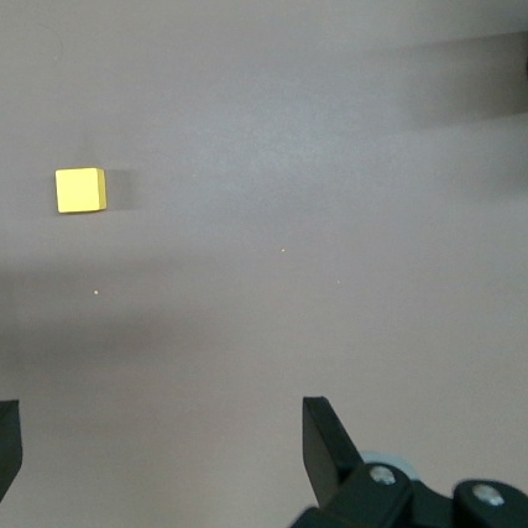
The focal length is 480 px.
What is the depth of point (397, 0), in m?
0.583
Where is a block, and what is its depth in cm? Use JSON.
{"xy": [79, 187], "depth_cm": 56.0}
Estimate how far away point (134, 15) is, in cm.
59.1
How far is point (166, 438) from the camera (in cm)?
63.5
